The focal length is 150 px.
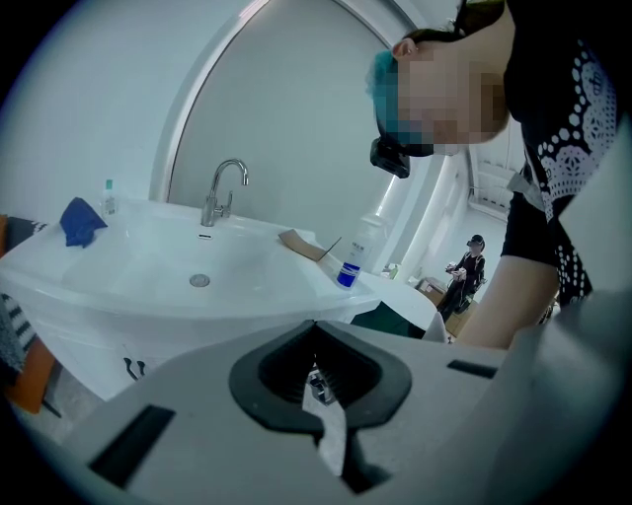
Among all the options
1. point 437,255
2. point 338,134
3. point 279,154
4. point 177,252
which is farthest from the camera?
point 437,255

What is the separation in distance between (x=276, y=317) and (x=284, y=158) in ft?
2.631

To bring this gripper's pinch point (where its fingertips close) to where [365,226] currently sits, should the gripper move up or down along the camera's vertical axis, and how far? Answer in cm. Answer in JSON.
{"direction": "up", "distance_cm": 12.4}

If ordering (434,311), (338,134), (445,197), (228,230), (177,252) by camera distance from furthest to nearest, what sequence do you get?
1. (445,197)
2. (434,311)
3. (338,134)
4. (228,230)
5. (177,252)

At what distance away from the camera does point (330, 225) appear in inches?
44.11

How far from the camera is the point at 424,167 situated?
1141 millimetres

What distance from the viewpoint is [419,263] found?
218.6cm

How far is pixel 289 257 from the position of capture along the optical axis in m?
0.559

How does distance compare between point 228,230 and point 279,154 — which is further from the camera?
point 279,154

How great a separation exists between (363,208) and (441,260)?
2.607 m

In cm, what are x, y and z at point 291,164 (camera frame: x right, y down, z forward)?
(-12.3, -49.2, 77.1)

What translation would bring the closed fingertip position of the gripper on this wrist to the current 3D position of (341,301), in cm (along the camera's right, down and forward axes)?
(6.3, 7.8, 25.6)

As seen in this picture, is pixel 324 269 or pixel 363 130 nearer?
pixel 324 269

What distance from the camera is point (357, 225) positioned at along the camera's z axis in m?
1.280

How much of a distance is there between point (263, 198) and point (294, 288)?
57.8 cm

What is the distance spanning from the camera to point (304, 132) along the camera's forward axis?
2.336ft

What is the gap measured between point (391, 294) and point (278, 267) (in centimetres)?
85.4

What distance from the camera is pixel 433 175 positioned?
1571mm

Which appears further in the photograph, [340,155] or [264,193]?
[340,155]

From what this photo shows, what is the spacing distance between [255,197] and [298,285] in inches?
22.78

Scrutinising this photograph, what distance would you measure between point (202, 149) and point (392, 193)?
1496 millimetres

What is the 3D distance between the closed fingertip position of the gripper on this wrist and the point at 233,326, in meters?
0.187

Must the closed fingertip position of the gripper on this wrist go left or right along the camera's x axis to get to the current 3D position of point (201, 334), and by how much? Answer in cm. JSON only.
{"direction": "left", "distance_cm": 18.7}

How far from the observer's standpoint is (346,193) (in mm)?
1060

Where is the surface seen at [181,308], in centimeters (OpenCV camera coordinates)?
(-20.0, 8.8, 17.2)

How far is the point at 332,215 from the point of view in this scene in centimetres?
108.9

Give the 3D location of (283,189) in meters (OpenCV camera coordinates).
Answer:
(-0.172, -0.354, 0.820)
